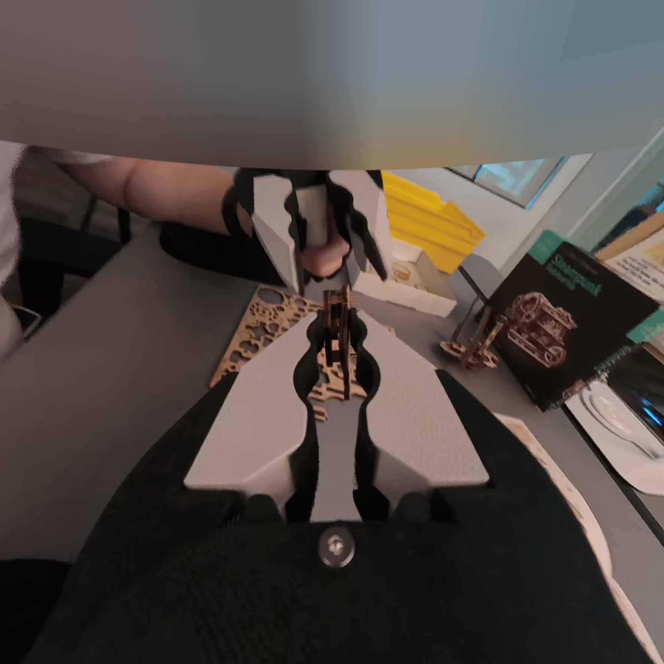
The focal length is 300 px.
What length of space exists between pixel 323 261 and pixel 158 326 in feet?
0.51

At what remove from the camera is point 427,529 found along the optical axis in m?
0.05

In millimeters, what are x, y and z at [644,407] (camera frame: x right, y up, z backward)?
(2481, -593, -2286)

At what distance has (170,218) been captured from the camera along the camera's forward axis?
0.36 metres

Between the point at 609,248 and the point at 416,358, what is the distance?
0.53 metres

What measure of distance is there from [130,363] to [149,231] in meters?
0.20

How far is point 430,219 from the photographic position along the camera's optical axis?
558 millimetres

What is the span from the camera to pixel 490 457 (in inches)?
2.63

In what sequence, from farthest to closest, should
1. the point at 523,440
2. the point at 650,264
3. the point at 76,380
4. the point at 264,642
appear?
the point at 650,264, the point at 523,440, the point at 76,380, the point at 264,642

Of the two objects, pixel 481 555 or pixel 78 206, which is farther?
pixel 78 206

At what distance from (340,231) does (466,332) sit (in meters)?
0.34

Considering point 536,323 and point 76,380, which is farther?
point 536,323

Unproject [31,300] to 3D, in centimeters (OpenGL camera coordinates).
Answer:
(-46.2, 4.8, -48.0)

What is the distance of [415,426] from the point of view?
2.96 inches

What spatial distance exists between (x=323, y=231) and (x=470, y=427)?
8.38 inches

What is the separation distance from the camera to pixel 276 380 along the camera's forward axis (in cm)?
9.1

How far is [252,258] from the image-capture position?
0.38 m

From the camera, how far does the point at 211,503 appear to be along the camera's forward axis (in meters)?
0.06

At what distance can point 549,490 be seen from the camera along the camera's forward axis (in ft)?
0.20

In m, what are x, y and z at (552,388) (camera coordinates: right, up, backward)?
(0.283, -0.072, -0.374)

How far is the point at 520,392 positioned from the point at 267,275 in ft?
1.22

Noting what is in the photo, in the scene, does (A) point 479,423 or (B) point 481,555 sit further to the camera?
(A) point 479,423

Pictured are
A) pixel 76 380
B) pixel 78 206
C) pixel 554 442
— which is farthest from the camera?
pixel 78 206
